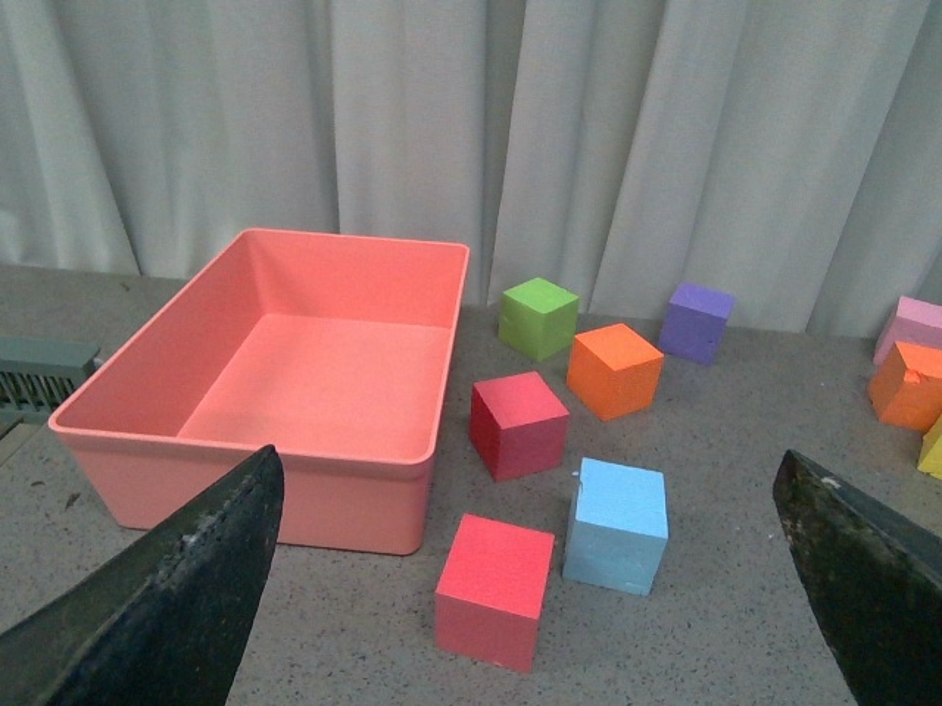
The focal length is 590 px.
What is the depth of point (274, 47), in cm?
60.5
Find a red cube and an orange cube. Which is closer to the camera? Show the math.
Red cube: at (492, 584), depth ≈ 33.9 cm
Orange cube: at (615, 366), depth ≈ 53.0 cm
Comparison: 33.9 < 53.0
Answer: red cube
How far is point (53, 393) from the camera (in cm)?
56.7
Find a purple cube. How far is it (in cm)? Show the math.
Location: (698, 309)
Edges: (684, 358), (706, 288)
Size in pixels = sqrt((706 - 684)^2 + (358 - 288)^2) = 73 px
Real size ≈ 8.4 cm
Depth = focal length * real size / size in pixels = 590 * 8.4 / 73 = 67.9 cm
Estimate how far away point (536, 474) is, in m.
0.496
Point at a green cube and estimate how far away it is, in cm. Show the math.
Location: (537, 309)
Edges: (521, 351), (554, 284)
Size in pixels = sqrt((554 - 521)^2 + (351 - 284)^2) = 75 px
Real size ≈ 8.4 cm
Depth = focal length * real size / size in pixels = 590 * 8.4 / 75 = 66.1 cm
